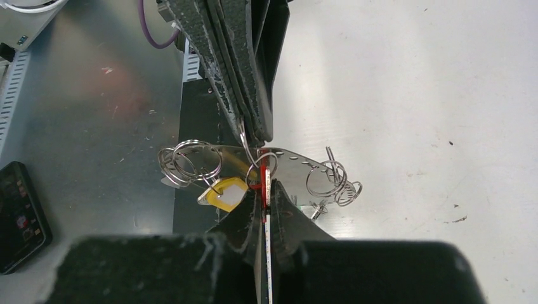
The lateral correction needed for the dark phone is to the left.
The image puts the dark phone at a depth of 0.400 meters.
